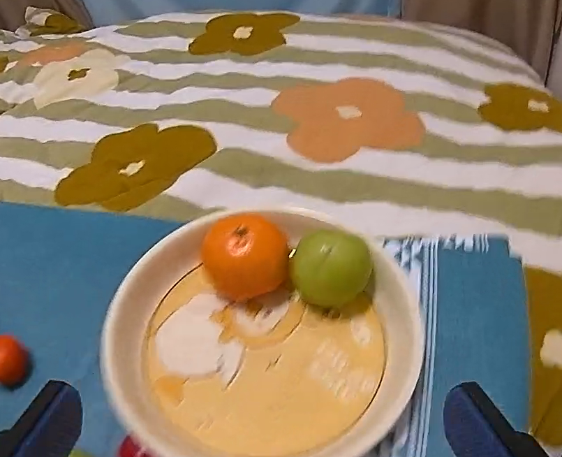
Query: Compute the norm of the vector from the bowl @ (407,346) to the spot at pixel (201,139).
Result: ~59.7 cm
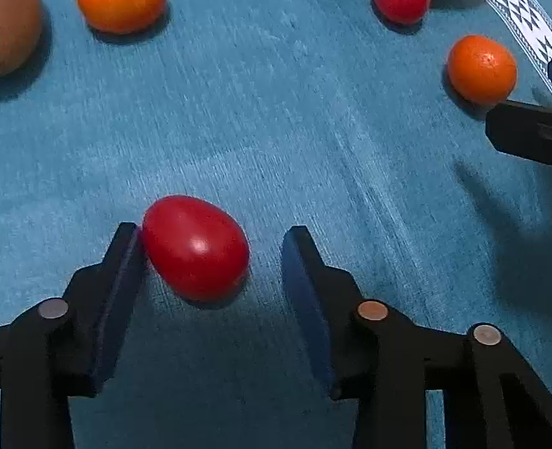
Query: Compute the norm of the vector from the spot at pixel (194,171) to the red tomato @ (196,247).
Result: ~4.2 cm
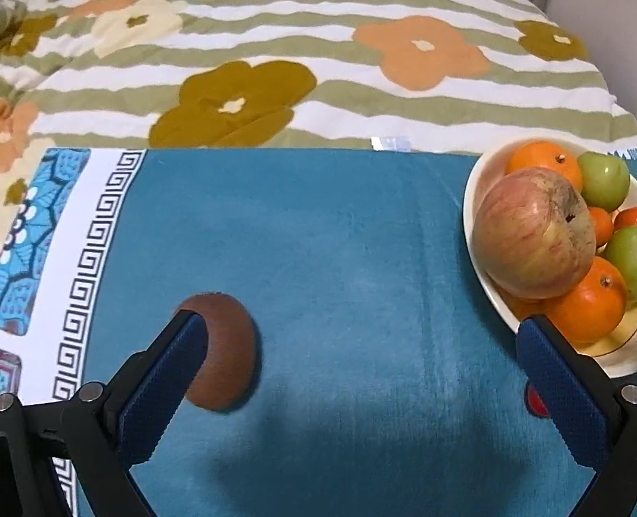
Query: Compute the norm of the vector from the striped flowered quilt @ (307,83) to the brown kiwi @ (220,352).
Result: ~53.2 cm
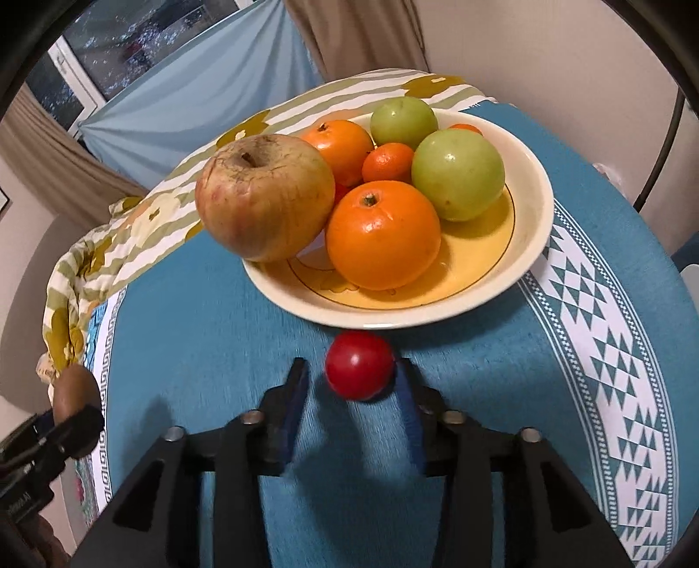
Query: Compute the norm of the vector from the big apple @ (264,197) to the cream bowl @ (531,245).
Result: ~11.7 cm
